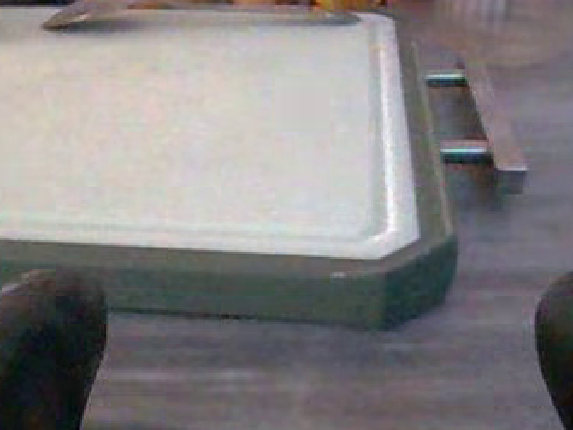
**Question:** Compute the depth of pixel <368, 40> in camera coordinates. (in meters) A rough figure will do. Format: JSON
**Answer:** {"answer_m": 0.38}

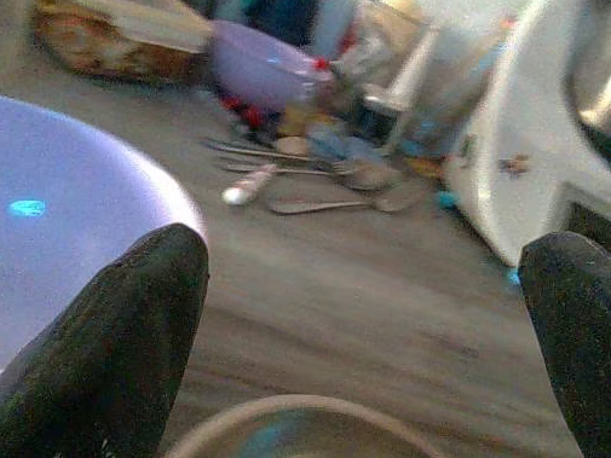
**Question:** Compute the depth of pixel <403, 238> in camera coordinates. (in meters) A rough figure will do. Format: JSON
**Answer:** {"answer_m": 0.41}

